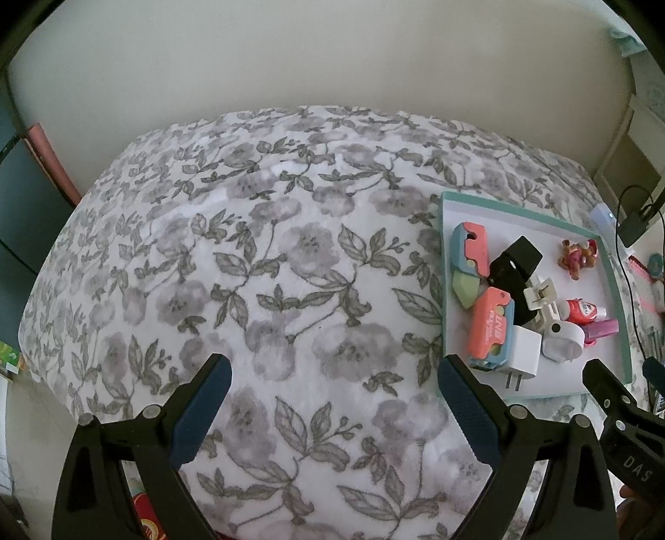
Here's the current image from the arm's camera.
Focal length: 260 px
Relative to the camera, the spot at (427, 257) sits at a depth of 27.9cm.
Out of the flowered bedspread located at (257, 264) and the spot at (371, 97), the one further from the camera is the spot at (371, 97).
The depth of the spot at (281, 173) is 36.4cm.
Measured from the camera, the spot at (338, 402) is 20.8cm away.
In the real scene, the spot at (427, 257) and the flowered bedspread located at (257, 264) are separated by 19.1cm, point to point.
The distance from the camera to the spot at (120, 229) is 35.5cm.
